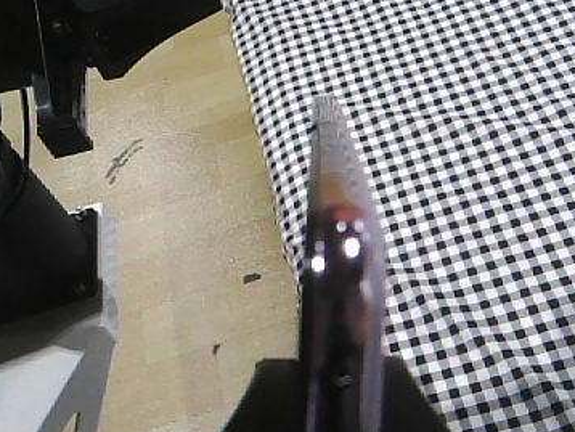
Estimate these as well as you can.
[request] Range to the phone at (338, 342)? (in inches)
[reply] 3.7
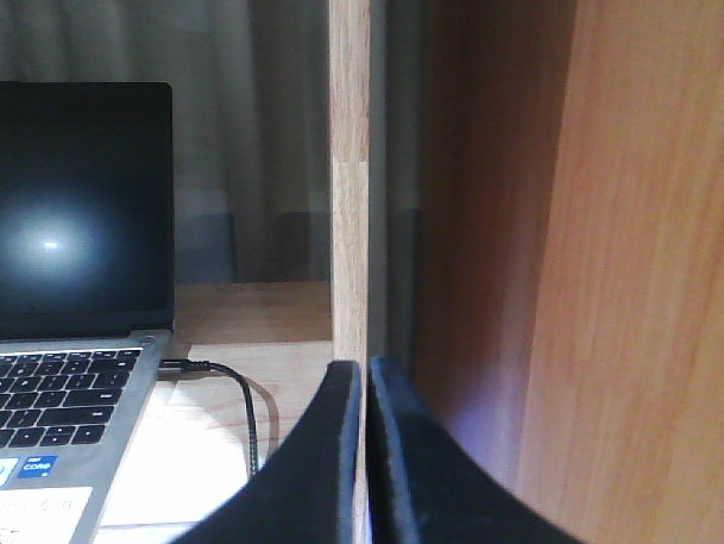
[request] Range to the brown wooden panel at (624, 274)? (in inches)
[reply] 13.3
